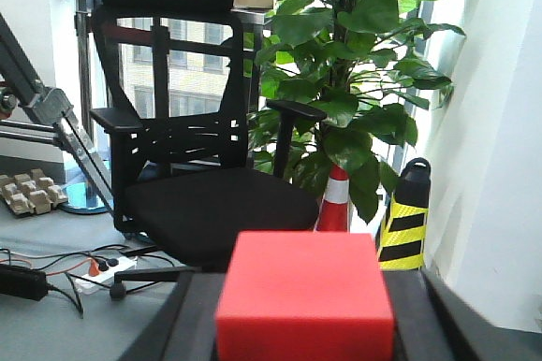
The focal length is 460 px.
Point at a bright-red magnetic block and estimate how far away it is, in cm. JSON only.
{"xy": [304, 315], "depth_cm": 7.9}
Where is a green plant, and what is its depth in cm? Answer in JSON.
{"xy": [338, 53], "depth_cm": 150.4}
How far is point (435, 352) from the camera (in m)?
0.08
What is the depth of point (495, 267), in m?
1.39
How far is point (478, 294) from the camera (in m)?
1.43
